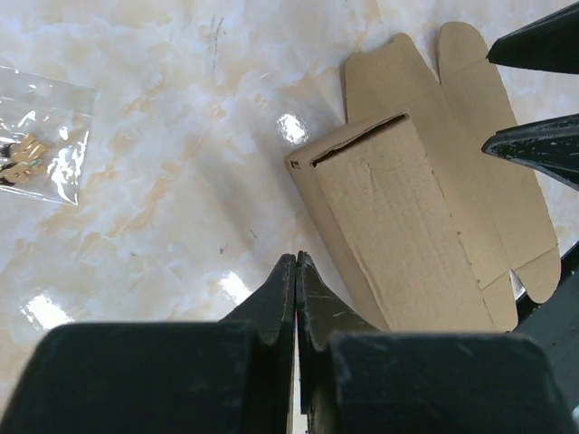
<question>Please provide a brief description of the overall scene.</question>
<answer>A brown cardboard box with flat, round-ended flaps extending from it lies on a pale, glossy surface. A small clear plastic bag holding golden-brown pieces is at the left. Black gripper parts enter the view from the bottom and the right.</answer>
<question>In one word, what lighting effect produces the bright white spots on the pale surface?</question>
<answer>Reflection</answer>
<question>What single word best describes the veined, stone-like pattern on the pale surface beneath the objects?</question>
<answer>Marbled</answer>
<question>What's the depth to the paper box at <407, 227>, in centimetres? Answer in a sentence.</question>
<answer>It's 16.5 cm away.</answer>
<question>Is it the case that the surface at <284, 41> is closer to the camera than the surface at <37, 112>? Reply YES or NO.</question>
<answer>NO</answer>
